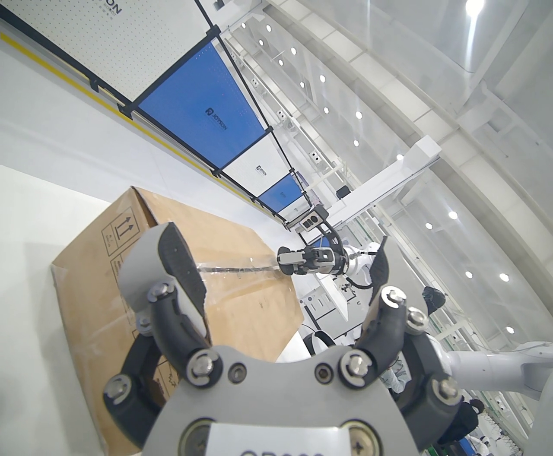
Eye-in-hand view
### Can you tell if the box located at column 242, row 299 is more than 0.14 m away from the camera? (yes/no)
yes

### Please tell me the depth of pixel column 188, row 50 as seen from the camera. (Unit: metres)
1.70 m

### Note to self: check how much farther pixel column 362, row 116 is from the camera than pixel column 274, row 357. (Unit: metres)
5.57 m

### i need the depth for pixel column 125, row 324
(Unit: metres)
0.19 m

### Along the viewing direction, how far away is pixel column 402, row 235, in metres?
6.61 m

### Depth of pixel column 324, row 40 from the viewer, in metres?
5.12 m

